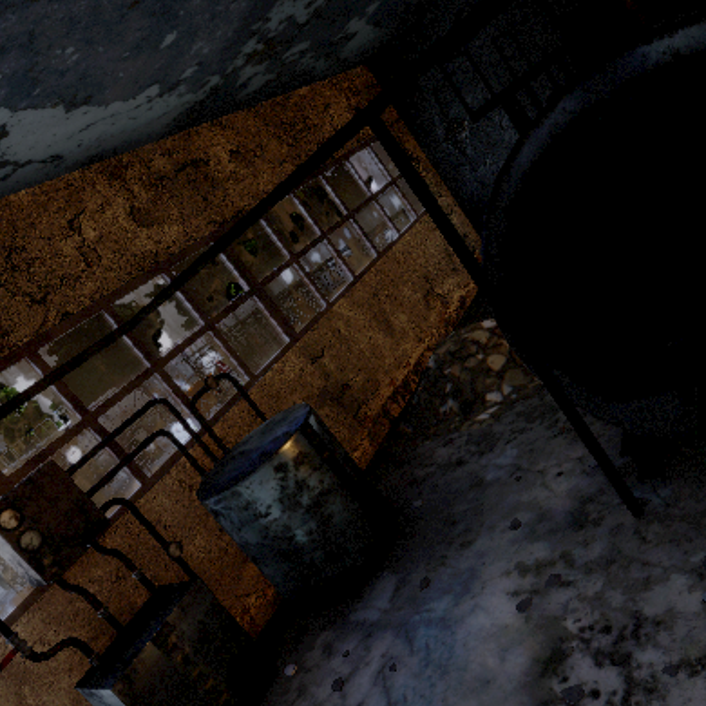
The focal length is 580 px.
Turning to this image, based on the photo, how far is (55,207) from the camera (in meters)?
8.32

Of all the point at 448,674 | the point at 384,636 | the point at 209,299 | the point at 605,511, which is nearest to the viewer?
the point at 448,674

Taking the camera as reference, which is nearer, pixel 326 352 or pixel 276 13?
pixel 276 13

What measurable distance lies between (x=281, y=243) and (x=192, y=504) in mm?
5544

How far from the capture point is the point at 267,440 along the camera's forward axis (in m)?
7.91

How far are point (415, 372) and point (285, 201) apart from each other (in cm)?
1640

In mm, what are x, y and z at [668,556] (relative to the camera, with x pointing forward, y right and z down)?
(5046, 2722, 1765)

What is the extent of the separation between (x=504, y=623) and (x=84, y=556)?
194 inches

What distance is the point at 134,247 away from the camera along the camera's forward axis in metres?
9.04

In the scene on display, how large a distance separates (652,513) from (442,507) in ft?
9.71

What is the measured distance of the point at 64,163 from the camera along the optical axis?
8245mm

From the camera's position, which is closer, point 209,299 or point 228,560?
point 228,560

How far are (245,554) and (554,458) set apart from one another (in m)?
4.58

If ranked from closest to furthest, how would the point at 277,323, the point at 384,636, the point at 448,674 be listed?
1. the point at 448,674
2. the point at 384,636
3. the point at 277,323

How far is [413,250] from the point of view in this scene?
14.9m

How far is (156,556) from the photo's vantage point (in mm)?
7532

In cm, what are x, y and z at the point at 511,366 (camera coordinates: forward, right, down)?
(998, 270, 25)

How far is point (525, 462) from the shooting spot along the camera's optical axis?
25.1ft

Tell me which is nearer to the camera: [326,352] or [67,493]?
[67,493]

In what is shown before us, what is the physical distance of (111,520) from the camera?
7.34m

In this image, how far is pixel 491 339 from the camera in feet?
34.8

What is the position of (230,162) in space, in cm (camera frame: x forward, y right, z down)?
(1128, -238, -370)

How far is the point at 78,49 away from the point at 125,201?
346 centimetres
